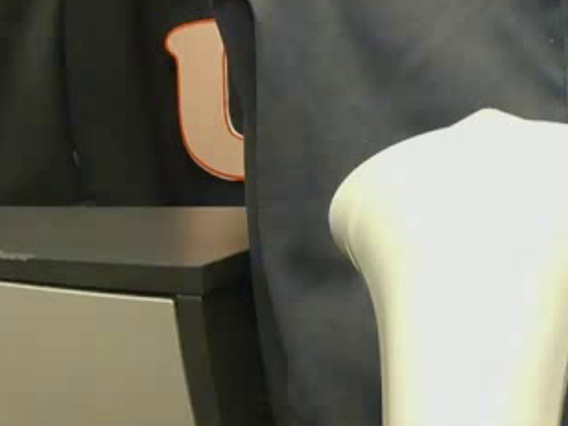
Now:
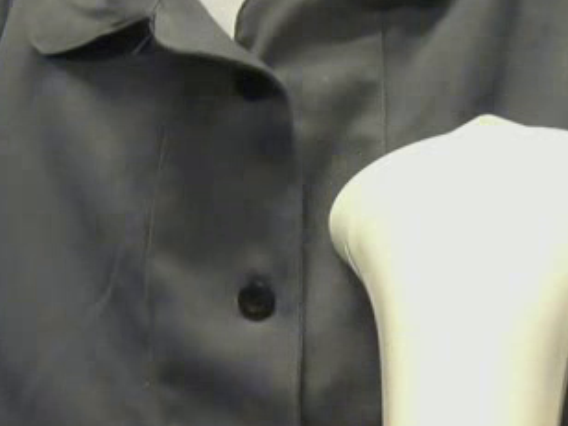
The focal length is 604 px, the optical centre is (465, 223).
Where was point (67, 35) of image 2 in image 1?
out of view
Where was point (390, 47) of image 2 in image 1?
out of view
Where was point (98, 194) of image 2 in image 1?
out of view
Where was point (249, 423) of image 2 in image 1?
out of view
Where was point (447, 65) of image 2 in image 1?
out of view
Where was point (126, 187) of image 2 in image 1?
out of view
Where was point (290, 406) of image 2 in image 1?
out of view
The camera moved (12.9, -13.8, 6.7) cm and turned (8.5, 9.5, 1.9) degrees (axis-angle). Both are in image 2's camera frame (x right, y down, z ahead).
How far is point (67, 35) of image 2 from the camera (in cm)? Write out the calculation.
Match in image 1: out of view, so can't triangulate
Estimated depth: about 24.3 cm
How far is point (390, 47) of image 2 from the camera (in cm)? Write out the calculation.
Match in image 1: out of view, so can't triangulate
Estimated depth: about 24.7 cm
